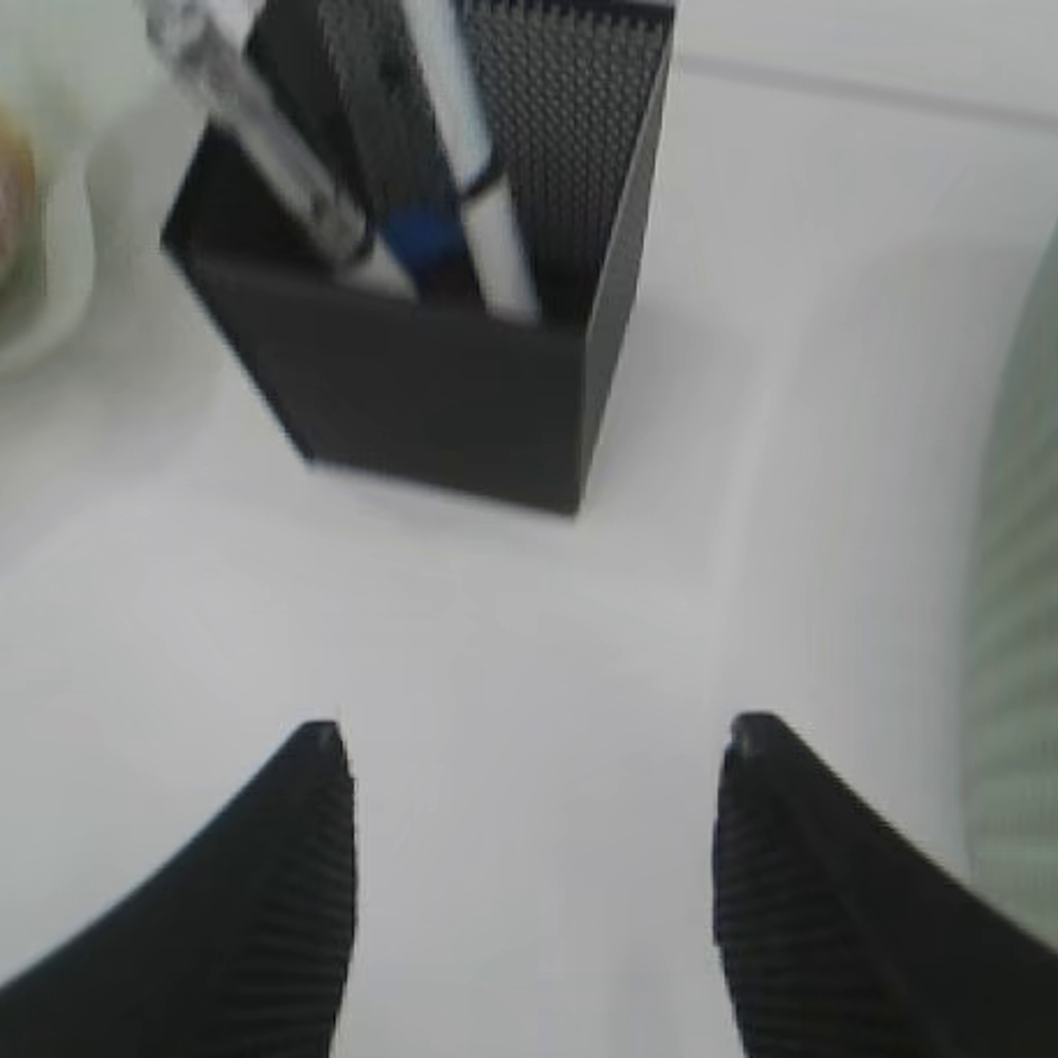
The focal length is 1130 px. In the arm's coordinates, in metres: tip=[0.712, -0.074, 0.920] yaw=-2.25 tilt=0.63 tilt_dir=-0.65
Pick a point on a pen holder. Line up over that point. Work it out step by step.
Pen holder: pixel (436, 392)
Where the gripper would land: (534, 749)
Error right in the picture ≈ -0.018 m
Error up in the picture ≈ 0.067 m
Picture right, in the arm's axes = (cos(yaw), sin(yaw)) = (cos(-2.25), sin(-2.25)) = (-0.628, -0.778)
Picture up, in the arm's axes = (-sin(yaw), cos(yaw)) = (0.778, -0.628)
Move = error right × picture right + error up × picture up = -0.018 × (-0.628, -0.778) + 0.067 × (0.778, -0.628) = (0.063, -0.028) m
Goal = tip + move = (0.712, -0.074) + (0.063, -0.028) = (0.775, -0.102) m
Distance to move = √(0.063² + (-0.028)²) = 0.069 m
Lined up before moving (within 0.02 m)? 0.069 ≥ 0.02, so no
